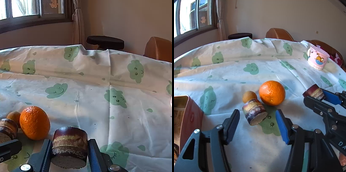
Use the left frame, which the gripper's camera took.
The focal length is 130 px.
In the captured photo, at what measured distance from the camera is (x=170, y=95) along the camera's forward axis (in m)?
0.284

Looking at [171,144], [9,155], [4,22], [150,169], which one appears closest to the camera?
[9,155]

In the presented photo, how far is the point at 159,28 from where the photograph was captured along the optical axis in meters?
1.811

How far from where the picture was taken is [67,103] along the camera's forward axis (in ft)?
0.756

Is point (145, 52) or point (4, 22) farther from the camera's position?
point (145, 52)

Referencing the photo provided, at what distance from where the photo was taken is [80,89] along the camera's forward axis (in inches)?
11.03

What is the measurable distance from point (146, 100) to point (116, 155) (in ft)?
0.519

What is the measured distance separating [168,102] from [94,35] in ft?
7.782

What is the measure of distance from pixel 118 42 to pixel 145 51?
0.424 metres

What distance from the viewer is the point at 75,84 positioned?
0.296 m

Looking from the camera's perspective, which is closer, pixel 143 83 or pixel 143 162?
pixel 143 162

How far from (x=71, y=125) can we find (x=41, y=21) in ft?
5.672

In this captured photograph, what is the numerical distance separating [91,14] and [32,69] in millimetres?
2333

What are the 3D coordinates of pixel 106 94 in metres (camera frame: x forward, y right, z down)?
(0.267, 0.042, 0.016)

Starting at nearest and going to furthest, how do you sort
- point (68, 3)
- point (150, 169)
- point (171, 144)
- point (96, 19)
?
point (150, 169) → point (171, 144) → point (68, 3) → point (96, 19)

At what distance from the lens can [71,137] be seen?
10.0 cm

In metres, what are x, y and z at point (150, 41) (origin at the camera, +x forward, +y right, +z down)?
(1.365, 0.778, -0.551)

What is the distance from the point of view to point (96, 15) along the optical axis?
220.5 centimetres

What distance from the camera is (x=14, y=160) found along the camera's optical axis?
0.124 meters

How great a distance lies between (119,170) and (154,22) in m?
2.400

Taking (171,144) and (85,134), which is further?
(171,144)

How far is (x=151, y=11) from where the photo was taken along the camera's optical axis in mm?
1743

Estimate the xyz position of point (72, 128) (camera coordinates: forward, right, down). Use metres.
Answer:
(0.109, -0.011, 0.036)
